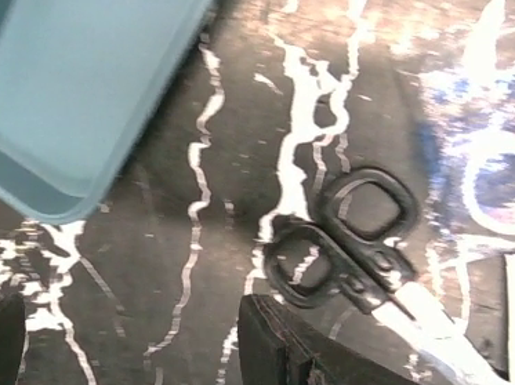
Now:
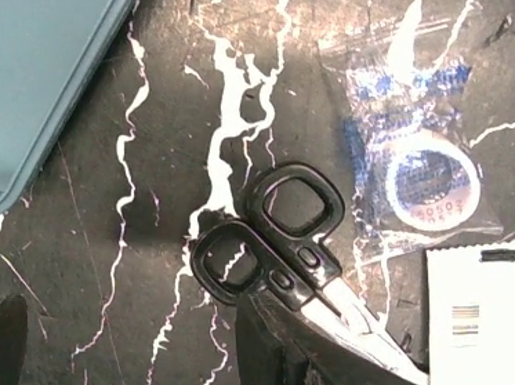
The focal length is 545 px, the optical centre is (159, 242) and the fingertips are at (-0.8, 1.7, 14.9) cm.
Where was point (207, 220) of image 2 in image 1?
[280, 224]
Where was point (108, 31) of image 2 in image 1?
[185, 43]
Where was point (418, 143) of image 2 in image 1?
[498, 146]
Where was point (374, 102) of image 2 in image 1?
[450, 105]
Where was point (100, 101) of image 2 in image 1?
[173, 110]
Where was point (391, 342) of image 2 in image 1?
[469, 348]
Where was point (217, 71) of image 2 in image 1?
[287, 78]
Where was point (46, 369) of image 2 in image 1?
[121, 366]
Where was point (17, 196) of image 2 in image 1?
[95, 202]
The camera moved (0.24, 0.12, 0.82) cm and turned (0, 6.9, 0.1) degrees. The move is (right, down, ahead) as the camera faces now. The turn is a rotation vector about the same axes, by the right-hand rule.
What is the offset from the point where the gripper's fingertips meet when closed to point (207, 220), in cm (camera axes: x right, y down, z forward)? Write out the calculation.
In image 1: (280, 224)
Lens distortion: small
Corrected for the turn = (280, 224) rotated by (0, -6.9, -0.1) degrees = (213, 224)
Parallax in x = 213 - 207 = 6 px, too small to triangulate
Estimated depth: about 21.1 cm
Right of the camera = (x - centre x) * depth / focal length = (207 - 159) * 21.1 / 545 = 1.9 cm
Down from the camera = (y - centre y) * depth / focal length = (220 - 242) * 21.1 / 545 = -0.9 cm
From the fingertips = (right, down, depth) - fingertips = (1.9, -0.9, 21.1) - (-0.8, 1.7, 14.9) = (2.7, -2.6, 6.2) cm
Between the fingers? no
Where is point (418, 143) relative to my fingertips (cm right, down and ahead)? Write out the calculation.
In image 1: (498, 146)
Lens distortion: small
Corrected for the turn = (498, 146) rotated by (0, -6.9, -0.1) degrees = (413, 152)
Parallax in y = 152 - 143 = 9 px, too small to triangulate
Estimated depth: about 17.0 cm
Right of the camera = (x - centre x) * depth / focal length = (418 - 159) * 17.0 / 545 = 8.1 cm
Down from the camera = (y - centre y) * depth / focal length = (143 - 242) * 17.0 / 545 = -3.1 cm
From the fingertips = (right, down, depth) - fingertips = (8.1, -3.1, 17.0) - (-0.8, 1.7, 14.9) = (8.9, -4.8, 2.1) cm
Between the fingers? no
